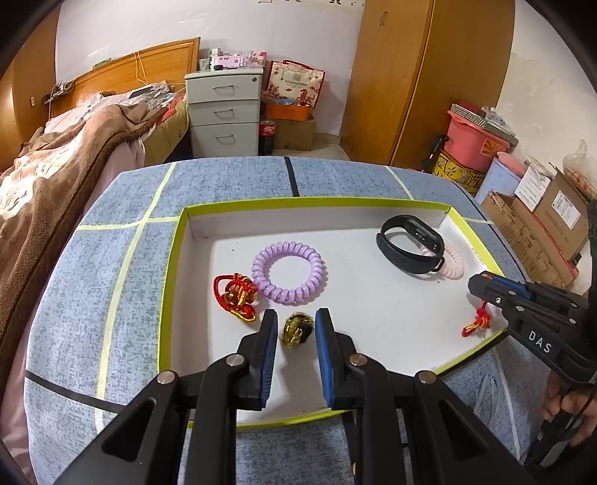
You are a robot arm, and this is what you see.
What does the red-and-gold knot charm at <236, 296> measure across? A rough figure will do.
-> 1 inch.
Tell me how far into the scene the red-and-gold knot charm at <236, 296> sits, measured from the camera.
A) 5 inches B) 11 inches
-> A) 5 inches
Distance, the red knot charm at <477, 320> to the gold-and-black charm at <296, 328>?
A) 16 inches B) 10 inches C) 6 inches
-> C) 6 inches
